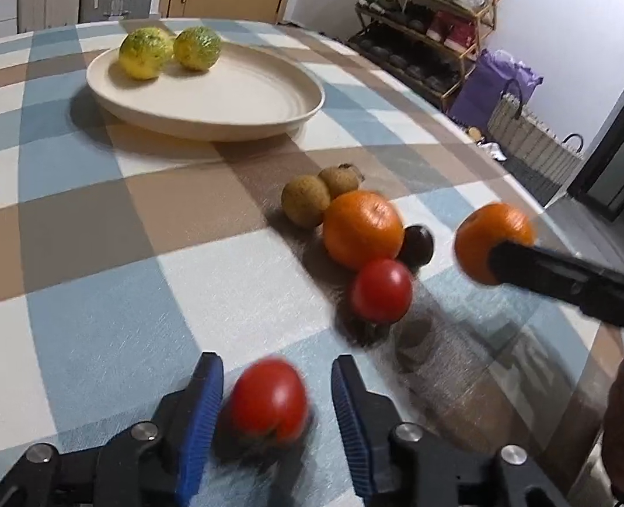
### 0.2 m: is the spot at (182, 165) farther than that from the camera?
Yes

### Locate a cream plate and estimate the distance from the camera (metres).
(227, 102), 0.339 m

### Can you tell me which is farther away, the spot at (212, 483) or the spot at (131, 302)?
The spot at (131, 302)

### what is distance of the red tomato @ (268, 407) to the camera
0.124 m

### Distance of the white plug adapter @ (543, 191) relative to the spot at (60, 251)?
I can't spot any white plug adapter.

